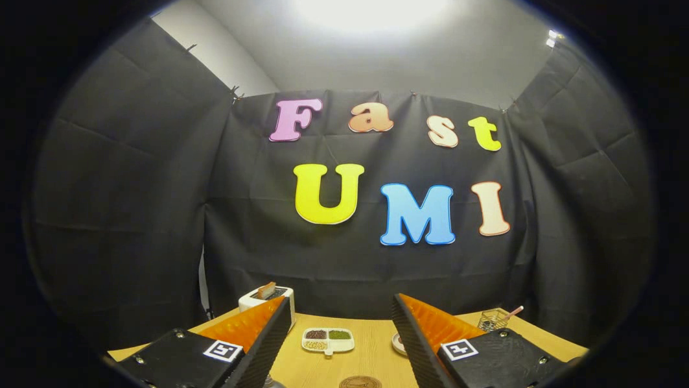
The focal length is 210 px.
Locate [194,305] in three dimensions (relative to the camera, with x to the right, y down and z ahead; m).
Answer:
(-0.707, 0.571, 0.667)

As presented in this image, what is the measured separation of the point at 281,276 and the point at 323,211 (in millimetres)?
357

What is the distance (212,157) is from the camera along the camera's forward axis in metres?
0.947

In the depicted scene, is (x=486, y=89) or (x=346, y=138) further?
(x=486, y=89)

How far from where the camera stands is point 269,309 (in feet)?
0.378

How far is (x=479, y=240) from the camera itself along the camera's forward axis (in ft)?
2.598

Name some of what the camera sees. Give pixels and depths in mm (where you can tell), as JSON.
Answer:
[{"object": "table", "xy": [376, 363], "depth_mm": 364}, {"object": "coaster", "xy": [360, 386]}, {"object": "divided snack tray", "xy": [327, 340], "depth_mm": 485}, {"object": "clear cup", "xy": [492, 319]}, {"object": "toaster", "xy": [265, 294], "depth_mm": 516}, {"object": "small plate", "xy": [398, 344]}]

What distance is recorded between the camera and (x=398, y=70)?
1.855 m

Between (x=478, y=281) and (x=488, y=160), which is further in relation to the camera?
(x=488, y=160)

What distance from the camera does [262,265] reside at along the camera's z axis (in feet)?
2.634

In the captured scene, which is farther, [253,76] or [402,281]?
[253,76]

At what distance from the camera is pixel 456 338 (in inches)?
2.80

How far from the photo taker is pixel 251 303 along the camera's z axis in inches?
17.60

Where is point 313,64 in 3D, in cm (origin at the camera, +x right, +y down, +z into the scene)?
(-33.9, -168.4, 194.6)

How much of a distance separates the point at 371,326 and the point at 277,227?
0.582 metres

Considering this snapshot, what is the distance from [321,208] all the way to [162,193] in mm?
709

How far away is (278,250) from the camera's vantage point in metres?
0.820

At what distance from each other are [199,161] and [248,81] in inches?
57.54
